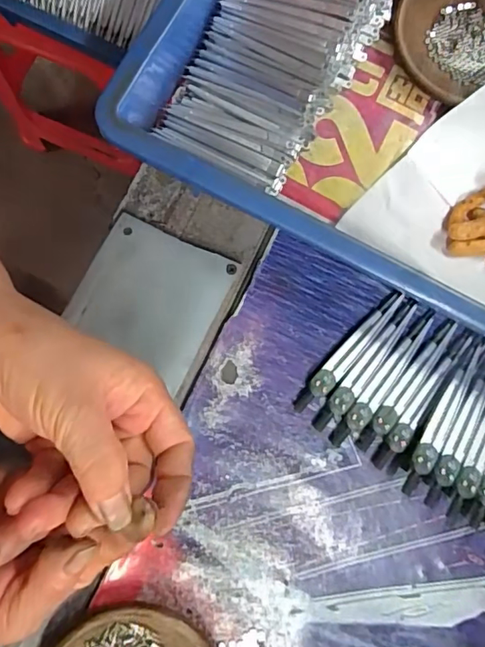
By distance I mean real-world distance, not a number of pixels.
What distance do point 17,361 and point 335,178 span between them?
9.65 inches

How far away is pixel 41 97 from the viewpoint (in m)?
0.962

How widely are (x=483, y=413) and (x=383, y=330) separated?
0.082 m

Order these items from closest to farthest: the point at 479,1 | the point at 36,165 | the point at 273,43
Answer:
1. the point at 273,43
2. the point at 479,1
3. the point at 36,165

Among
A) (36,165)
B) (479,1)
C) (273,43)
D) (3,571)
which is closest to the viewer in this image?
(3,571)

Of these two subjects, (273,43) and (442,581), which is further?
(442,581)

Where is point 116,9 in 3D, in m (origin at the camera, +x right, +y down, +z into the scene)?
(-0.135, -0.335, 0.486)

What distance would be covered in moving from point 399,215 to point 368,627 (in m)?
0.269

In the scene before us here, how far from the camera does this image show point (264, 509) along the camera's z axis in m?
0.363

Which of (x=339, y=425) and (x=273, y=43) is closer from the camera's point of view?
(x=273, y=43)

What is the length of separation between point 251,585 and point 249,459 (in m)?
0.074

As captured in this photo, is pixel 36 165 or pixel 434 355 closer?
pixel 434 355

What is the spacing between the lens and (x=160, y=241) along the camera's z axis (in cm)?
35.1

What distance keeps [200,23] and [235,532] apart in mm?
345

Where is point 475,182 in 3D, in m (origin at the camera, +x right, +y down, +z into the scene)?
(0.168, -0.104, 0.362)

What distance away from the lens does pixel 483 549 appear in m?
0.370

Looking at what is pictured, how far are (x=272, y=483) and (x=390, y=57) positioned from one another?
318 millimetres

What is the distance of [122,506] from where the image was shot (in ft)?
0.815

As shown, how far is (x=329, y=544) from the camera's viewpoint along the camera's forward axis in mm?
366

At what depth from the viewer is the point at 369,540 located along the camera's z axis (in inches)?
14.47

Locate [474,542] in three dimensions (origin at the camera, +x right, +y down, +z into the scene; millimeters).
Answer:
(150, 136, 370)

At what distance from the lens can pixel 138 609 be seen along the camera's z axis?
34.4cm

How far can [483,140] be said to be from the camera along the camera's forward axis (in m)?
0.356
